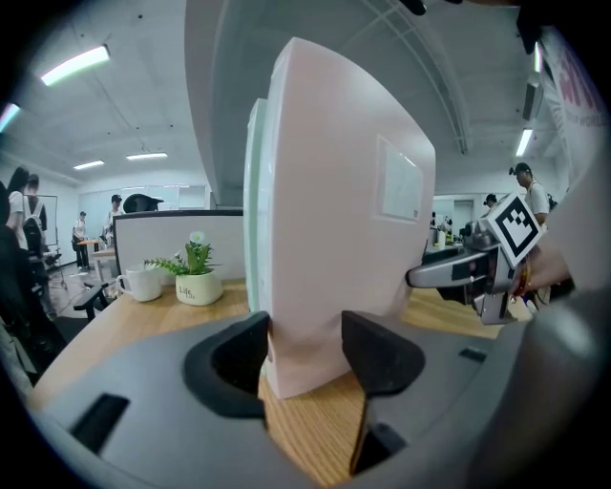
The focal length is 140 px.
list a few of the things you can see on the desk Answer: white mug, potted plant, pink folder-like object
The pink case at (335, 220) is how far from pixel (188, 255)? Answer: approximately 0.373 m
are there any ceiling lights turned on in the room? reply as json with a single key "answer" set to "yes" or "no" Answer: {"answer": "yes"}
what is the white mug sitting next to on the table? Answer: the white mug is next to a small white pot with a green plant in it.
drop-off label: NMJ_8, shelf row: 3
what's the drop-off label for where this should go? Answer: the drop-off label is NMJ_8.
Straight-line distance, pixel (341, 202) to pixel (354, 354)? Answer: approximately 0.096 m
